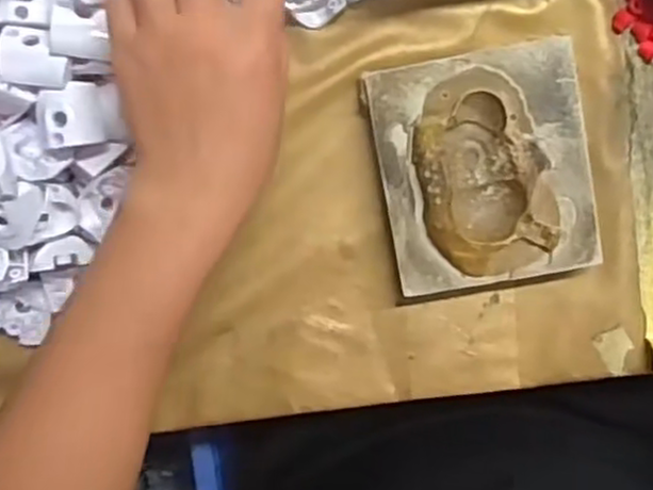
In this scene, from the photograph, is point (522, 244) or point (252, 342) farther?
point (252, 342)

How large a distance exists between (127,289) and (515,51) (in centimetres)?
21.6

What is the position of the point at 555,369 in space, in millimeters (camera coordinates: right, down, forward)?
(128, 69, 419)

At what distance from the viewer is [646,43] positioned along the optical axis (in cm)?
38.3

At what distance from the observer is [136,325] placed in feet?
1.054

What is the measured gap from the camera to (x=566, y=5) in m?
0.385

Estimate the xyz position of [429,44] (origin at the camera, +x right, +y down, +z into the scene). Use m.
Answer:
(0.054, -0.105, 0.396)

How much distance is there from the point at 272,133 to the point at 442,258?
116mm

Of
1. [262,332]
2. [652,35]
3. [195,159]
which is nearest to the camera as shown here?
[195,159]

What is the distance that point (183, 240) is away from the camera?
1.038ft

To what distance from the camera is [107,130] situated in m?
0.371

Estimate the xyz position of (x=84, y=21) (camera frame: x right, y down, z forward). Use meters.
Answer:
(-0.108, -0.100, 0.345)

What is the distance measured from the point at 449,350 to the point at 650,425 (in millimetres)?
176

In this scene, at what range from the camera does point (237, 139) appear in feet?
1.039

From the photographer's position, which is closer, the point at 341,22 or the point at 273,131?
the point at 273,131

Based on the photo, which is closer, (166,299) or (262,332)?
(166,299)

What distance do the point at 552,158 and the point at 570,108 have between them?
0.085ft

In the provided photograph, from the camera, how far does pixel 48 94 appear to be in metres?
0.362

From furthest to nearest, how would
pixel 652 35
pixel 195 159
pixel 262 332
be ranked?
pixel 262 332
pixel 652 35
pixel 195 159

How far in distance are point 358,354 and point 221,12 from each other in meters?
0.205

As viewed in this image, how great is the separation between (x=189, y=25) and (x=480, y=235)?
176 mm

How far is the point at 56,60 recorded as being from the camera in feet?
1.161

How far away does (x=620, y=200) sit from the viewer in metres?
0.395
